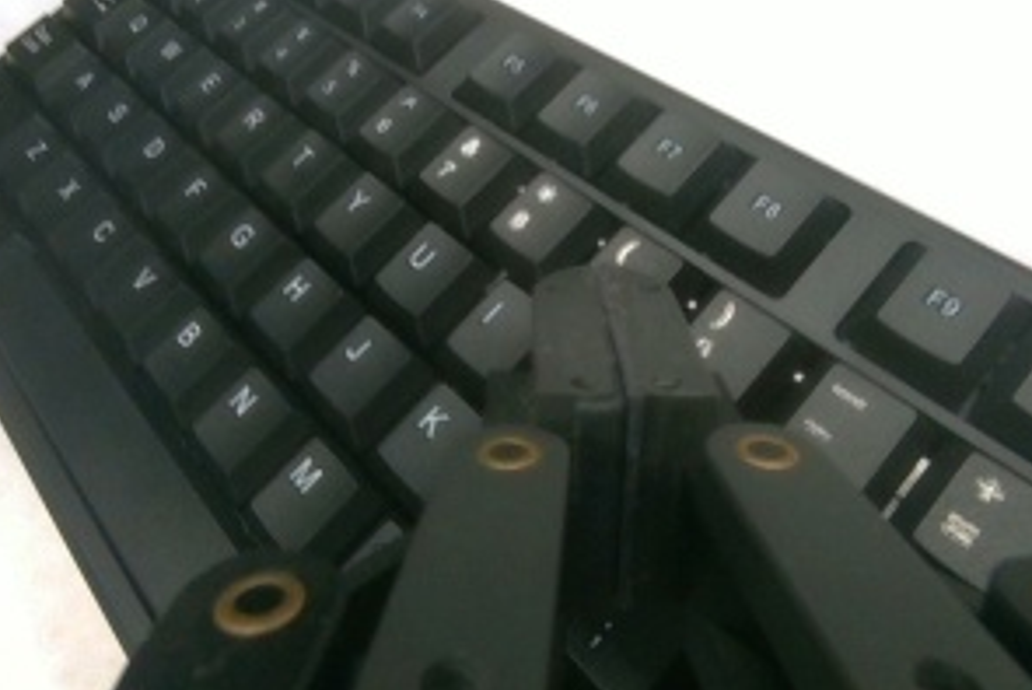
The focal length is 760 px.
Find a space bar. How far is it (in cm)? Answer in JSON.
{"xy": [155, 520], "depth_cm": 11.9}
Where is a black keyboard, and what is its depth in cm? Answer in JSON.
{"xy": [243, 197], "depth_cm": 14.9}
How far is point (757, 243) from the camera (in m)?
0.114
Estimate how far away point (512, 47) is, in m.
0.147
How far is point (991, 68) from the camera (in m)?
0.147
